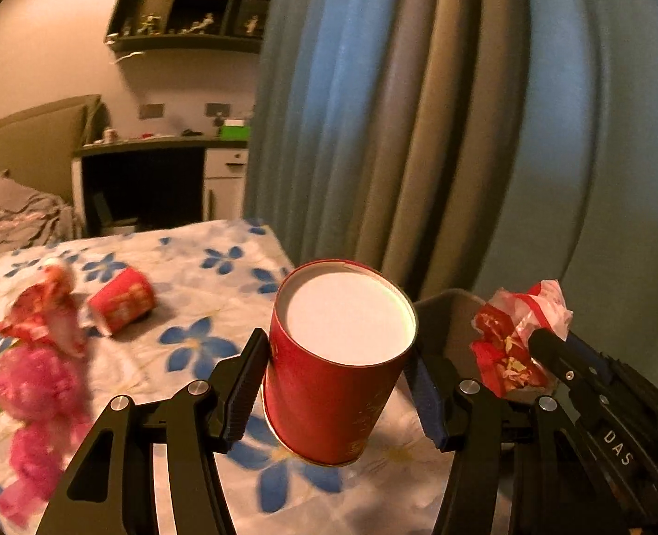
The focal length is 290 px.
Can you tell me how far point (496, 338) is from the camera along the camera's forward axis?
0.158 m

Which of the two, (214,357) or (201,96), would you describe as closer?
(214,357)

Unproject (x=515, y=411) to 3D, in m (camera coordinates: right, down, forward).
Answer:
(0.056, 0.044, 0.063)

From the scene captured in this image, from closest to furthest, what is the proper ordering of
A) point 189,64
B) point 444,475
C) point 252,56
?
1. point 444,475
2. point 189,64
3. point 252,56

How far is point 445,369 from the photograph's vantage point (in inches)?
3.29

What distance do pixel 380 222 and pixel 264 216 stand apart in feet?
2.243

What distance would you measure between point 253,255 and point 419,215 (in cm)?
31.0

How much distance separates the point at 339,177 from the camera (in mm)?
577

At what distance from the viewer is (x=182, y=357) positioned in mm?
281

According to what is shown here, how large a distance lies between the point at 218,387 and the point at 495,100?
17.59 inches

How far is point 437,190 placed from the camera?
0.392m

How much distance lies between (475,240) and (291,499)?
0.424m

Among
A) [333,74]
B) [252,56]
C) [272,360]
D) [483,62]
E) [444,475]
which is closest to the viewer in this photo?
[272,360]

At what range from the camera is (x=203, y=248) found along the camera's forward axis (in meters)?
0.522

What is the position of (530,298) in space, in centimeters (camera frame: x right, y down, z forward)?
(12.8, 2.0, 14.6)

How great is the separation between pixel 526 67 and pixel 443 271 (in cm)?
37.1

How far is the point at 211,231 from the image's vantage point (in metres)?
0.576

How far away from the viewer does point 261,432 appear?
0.222 m

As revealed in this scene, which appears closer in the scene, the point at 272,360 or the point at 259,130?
the point at 272,360

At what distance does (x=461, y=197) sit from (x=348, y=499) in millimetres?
406

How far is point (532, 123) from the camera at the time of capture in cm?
29.2

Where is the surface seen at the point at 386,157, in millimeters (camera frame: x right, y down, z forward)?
(101, -192, 465)

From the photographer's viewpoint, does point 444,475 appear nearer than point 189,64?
Yes
